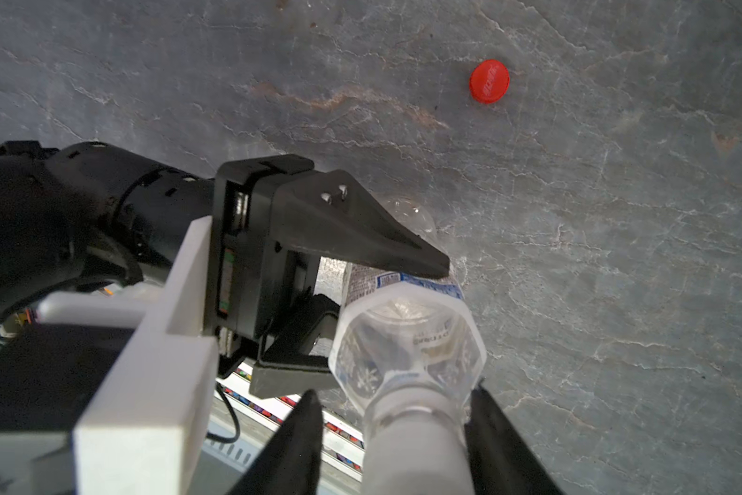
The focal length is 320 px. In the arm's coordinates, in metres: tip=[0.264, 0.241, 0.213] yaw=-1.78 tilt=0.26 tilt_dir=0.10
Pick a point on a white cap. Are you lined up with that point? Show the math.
White cap: pixel (413, 468)
Going straight down, the gripper lands at: (395, 411)
Error right in the image ≈ 0.005 m
Error up in the image ≈ 0.004 m
Image right, in the arm's axes = (cos(yaw), sin(yaw)) = (cos(-1.78), sin(-1.78)) = (-0.208, -0.978)
Image up, in the arm's axes = (-sin(yaw), cos(yaw)) = (0.978, -0.208)
Move = error right × image right + error up × image up = 0.005 × (-0.208, -0.978) + 0.004 × (0.978, -0.208) = (0.003, -0.006) m
Target = tip + move = (0.264, 0.241) + (0.003, -0.006) = (0.267, 0.235) m
Distance to move = √(0.003² + (-0.006)²) = 0.007 m
Lined up (within 0.02 m)? 0.007 < 0.02, so yes
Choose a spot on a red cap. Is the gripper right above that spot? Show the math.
Red cap: pixel (490, 81)
Going straight down, the gripper lands at: (395, 411)
Error right in the image ≈ 0.058 m
Error up in the image ≈ 0.123 m
Image right, in the arm's axes = (cos(yaw), sin(yaw)) = (cos(-1.78), sin(-1.78)) = (-0.208, -0.978)
Image up, in the arm's axes = (-sin(yaw), cos(yaw)) = (0.978, -0.208)
Move = error right × image right + error up × image up = 0.058 × (-0.208, -0.978) + 0.123 × (0.978, -0.208) = (0.108, -0.082) m
Target = tip + move = (0.264, 0.241) + (0.108, -0.082) = (0.372, 0.159) m
Distance to move = √(0.108² + (-0.082)²) = 0.136 m
Lined up (within 0.02 m)? 0.136 ≥ 0.02, so no
